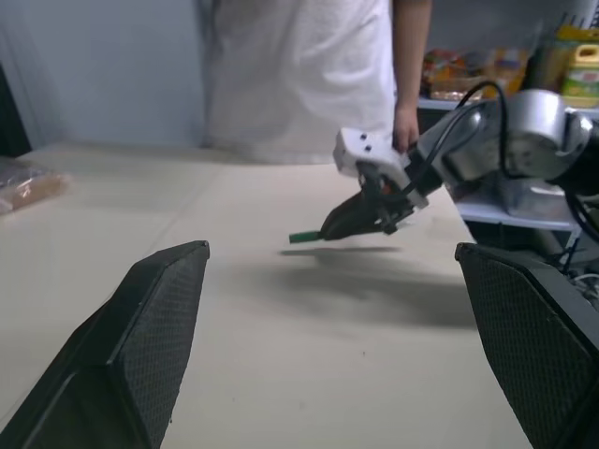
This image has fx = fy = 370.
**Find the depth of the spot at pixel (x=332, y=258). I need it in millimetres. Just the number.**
422

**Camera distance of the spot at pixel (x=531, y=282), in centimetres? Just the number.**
7.2

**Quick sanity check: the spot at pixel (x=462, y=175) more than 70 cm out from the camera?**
No.

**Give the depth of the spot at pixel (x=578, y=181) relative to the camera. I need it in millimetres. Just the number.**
316

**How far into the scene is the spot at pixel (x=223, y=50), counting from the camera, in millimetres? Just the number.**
697

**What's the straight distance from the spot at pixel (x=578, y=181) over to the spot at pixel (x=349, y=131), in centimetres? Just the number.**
20.8

